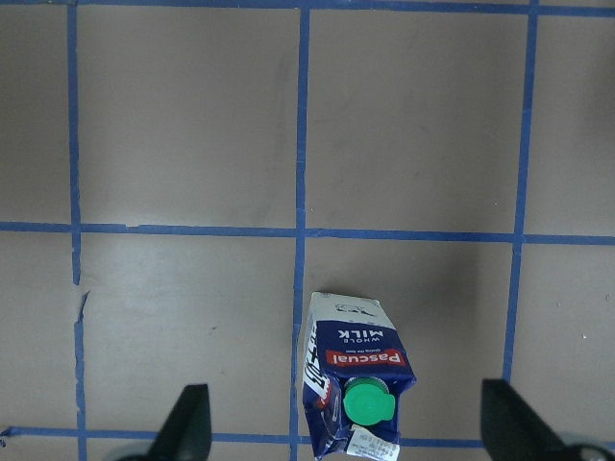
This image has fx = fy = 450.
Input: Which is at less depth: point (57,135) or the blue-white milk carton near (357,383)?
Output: The blue-white milk carton near (357,383), by the look of it.
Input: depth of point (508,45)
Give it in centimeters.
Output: About 46.0 cm.
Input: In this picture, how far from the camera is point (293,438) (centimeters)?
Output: Around 51.3 cm.
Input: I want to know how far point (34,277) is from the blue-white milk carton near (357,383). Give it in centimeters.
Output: It's about 38.8 cm.
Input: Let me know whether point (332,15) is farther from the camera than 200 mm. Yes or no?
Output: Yes.
